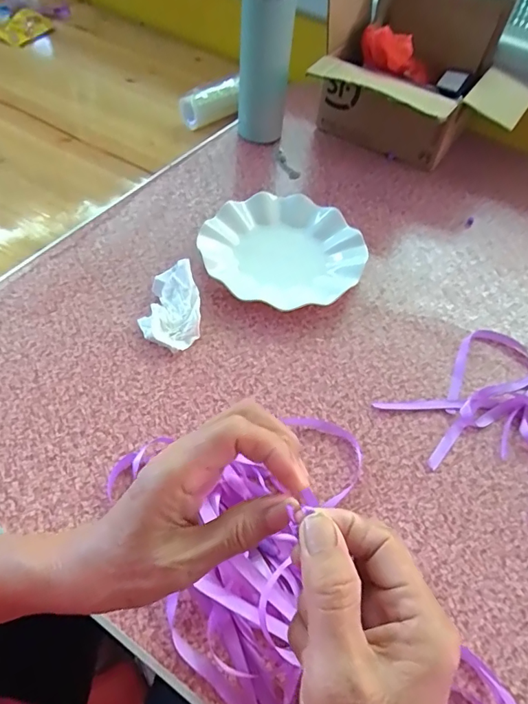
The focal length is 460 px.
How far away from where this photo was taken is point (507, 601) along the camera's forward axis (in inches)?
13.88

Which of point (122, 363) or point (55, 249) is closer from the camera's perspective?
point (122, 363)

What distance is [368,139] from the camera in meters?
0.696

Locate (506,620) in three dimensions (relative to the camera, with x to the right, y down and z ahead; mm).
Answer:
(180, 199, 345)

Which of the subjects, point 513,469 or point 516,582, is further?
point 513,469

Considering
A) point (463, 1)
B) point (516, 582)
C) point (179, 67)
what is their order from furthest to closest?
point (179, 67) > point (463, 1) > point (516, 582)

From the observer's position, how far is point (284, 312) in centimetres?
49.5

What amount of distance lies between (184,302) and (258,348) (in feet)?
0.297

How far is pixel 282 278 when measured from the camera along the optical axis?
522 millimetres

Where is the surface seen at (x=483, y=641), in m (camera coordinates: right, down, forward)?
(0.158, 0.209, 0.335)

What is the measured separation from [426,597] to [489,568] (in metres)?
0.208

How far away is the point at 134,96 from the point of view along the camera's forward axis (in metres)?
0.807

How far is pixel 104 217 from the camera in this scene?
22.42 inches

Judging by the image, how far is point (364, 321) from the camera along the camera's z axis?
50.5 cm

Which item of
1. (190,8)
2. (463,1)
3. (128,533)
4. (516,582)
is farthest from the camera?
(190,8)

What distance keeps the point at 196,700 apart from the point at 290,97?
0.778m

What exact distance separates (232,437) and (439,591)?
23.9 cm

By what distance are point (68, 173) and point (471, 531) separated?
67.2 cm

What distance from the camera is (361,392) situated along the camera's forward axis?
1.483 feet

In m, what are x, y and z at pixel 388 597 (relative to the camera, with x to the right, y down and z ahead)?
(0.055, 0.109, 0.206)

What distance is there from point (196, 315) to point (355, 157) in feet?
1.245

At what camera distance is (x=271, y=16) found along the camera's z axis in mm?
546
